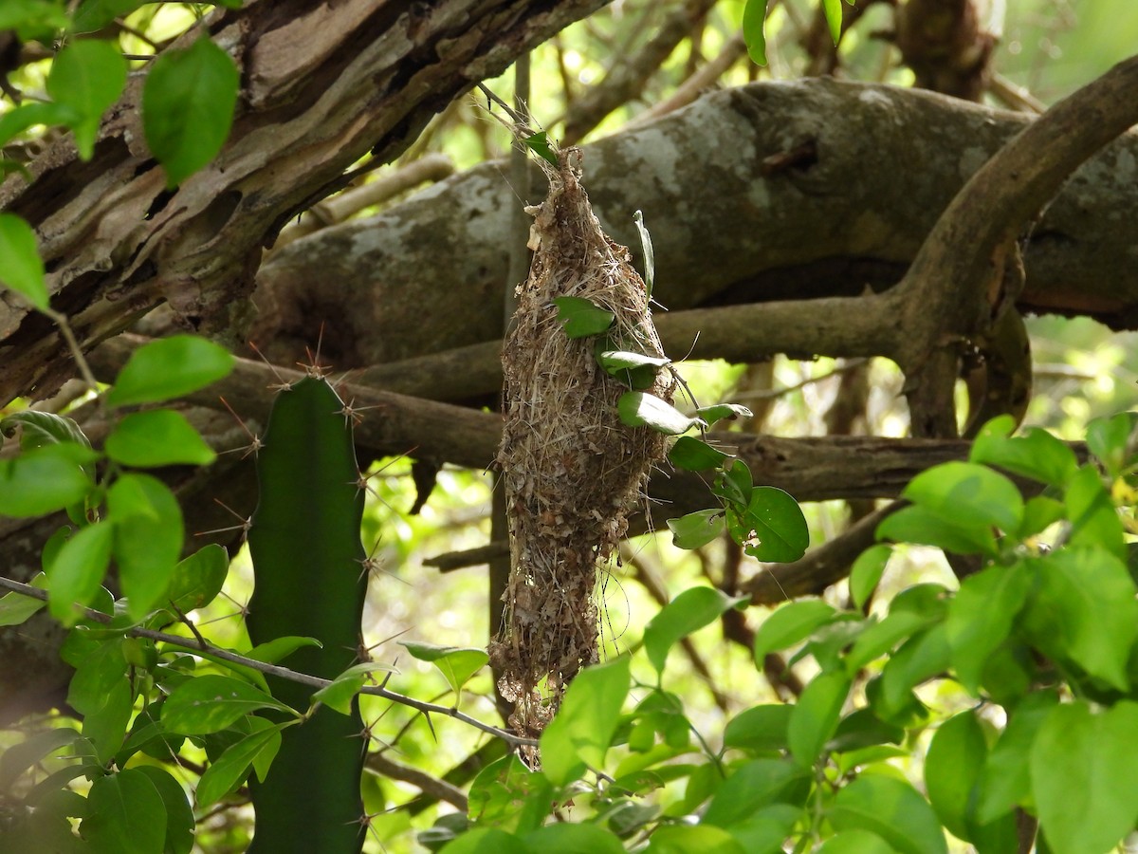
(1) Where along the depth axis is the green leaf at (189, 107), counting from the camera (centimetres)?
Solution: ~56.0 cm
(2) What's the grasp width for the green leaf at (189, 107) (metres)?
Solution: ~0.032 m
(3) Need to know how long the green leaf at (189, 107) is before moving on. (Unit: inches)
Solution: ~2.1 in
